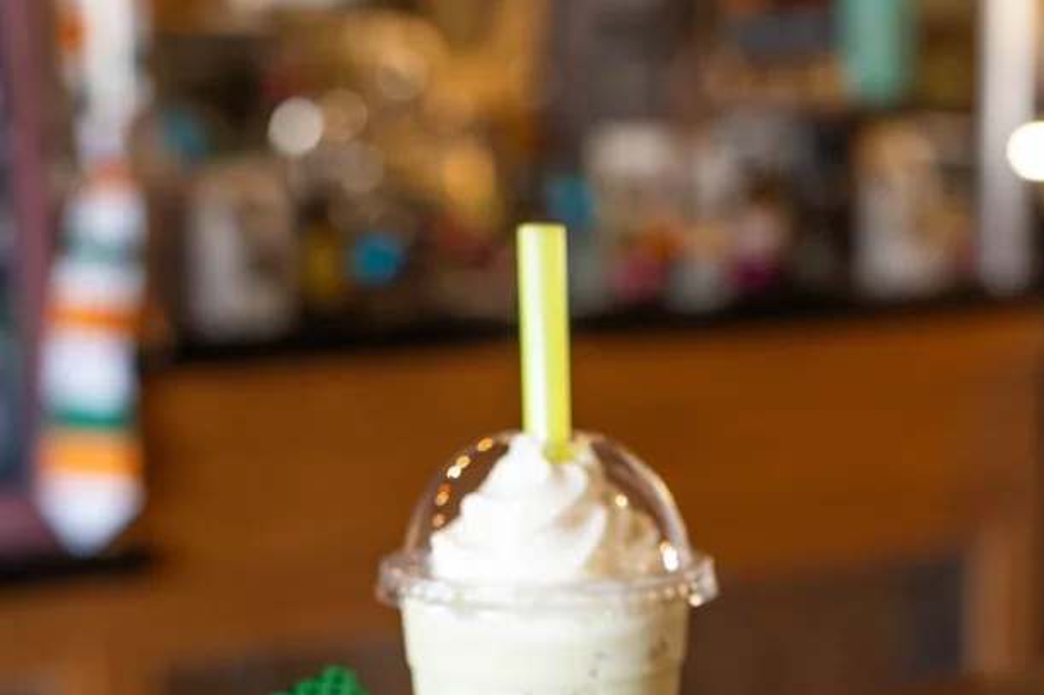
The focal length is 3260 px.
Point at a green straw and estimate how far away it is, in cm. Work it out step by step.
Position in the image: (544, 335)
Edges: (539, 222), (552, 456)
Size in the image = √((552 − 539)² + (456 − 222)²) = 234 px
Physical size ≈ 7.3 cm
Distance from the camera = focal length × physical size / size in the image = 3260 × 7.3 / 234 = 101.7 cm
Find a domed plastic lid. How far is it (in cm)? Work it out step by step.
Position in the image: (545, 531)
Edges: (407, 531), (686, 531)
Size in the image = 686 − 407 = 279 px
Physical size ≈ 8.9 cm
Distance from the camera = focal length × physical size / size in the image = 3260 × 8.9 / 279 = 104.0 cm
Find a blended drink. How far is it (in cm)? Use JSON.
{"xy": [540, 641], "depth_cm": 101.7}
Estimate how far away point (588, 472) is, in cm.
104.1
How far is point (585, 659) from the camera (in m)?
1.022
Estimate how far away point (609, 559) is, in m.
1.030
